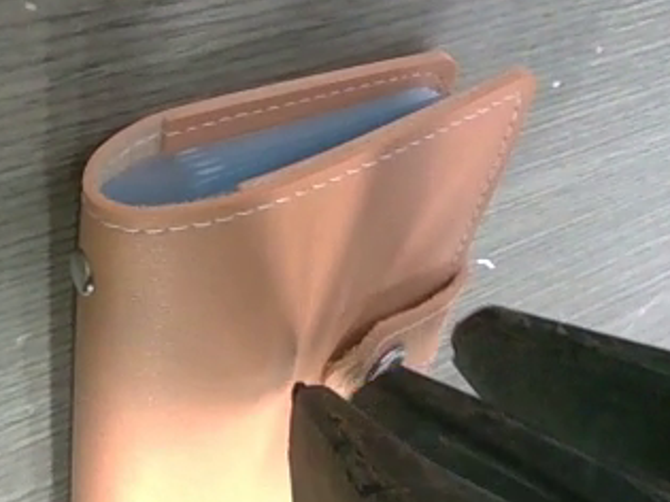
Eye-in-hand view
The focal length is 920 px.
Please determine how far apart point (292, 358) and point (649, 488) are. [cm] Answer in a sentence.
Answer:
The distance is about 5.3 centimetres.
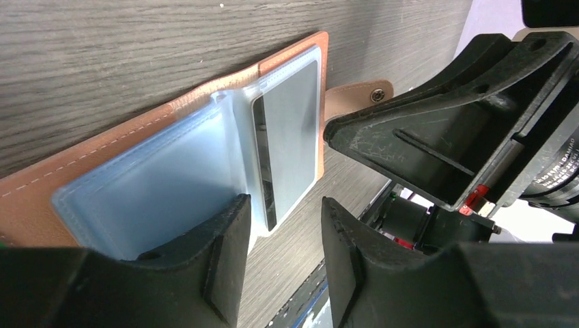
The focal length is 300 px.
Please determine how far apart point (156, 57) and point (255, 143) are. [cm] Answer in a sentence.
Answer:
The distance is about 5.5 centimetres.
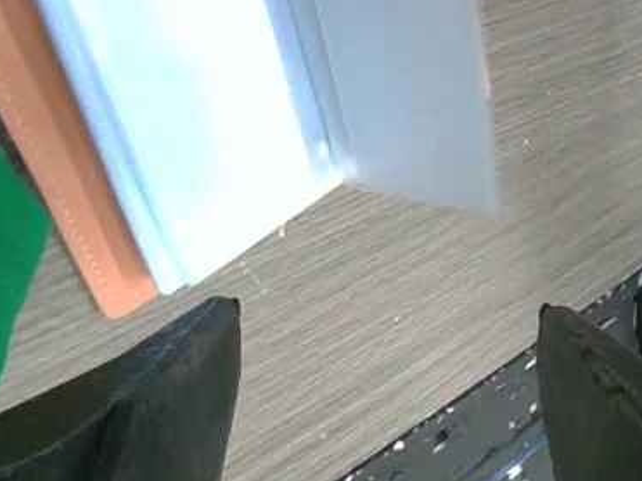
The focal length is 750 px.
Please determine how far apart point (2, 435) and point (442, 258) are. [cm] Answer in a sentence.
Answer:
The distance is about 23.2 centimetres.
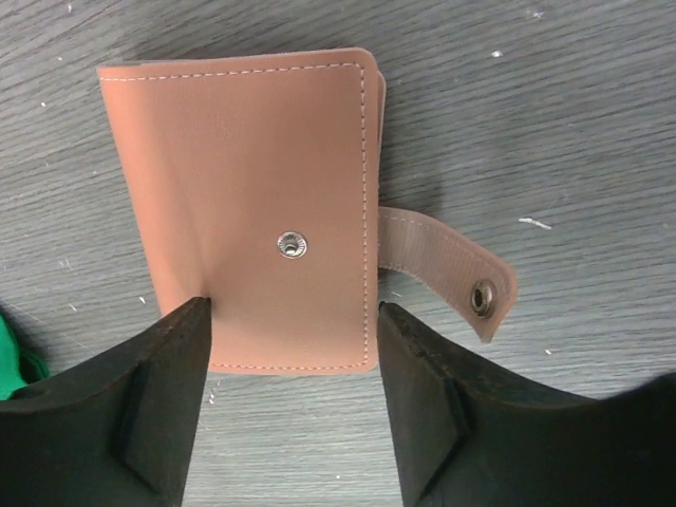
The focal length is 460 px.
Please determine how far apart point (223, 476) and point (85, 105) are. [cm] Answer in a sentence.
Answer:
The distance is about 18.9 centimetres.
